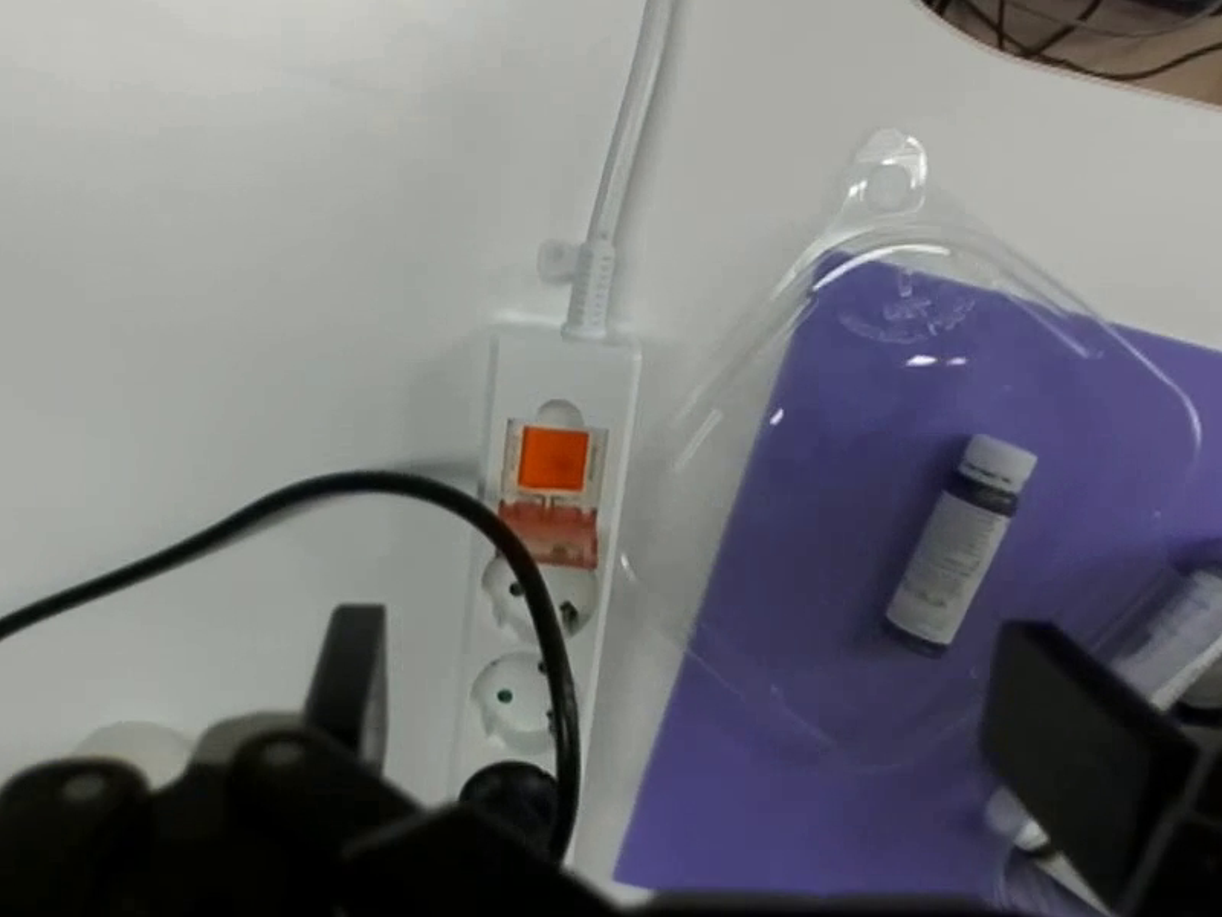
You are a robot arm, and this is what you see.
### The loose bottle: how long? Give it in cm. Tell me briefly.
7.6 cm end to end.

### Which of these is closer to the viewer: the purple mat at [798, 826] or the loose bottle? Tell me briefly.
The loose bottle, by the look of it.

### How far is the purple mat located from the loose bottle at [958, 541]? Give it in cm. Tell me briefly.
approx 13.7 cm

